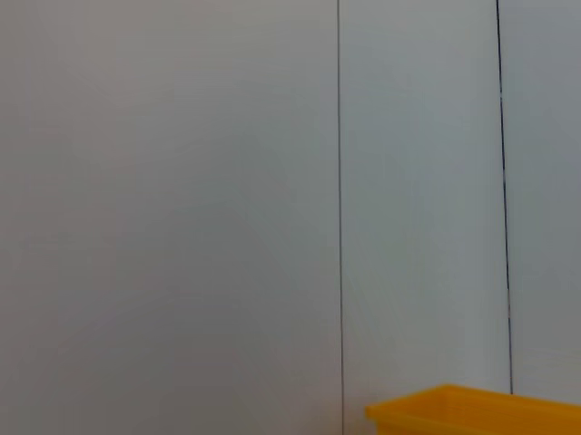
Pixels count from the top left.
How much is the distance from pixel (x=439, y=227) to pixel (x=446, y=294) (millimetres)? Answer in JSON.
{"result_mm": 89}
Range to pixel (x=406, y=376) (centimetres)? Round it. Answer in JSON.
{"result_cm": 66}
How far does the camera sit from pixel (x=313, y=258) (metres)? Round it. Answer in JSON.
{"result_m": 0.56}
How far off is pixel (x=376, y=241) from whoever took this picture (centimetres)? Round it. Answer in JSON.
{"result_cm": 64}
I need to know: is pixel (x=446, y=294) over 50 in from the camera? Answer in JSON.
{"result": false}
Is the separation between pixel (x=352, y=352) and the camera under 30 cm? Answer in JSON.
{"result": false}
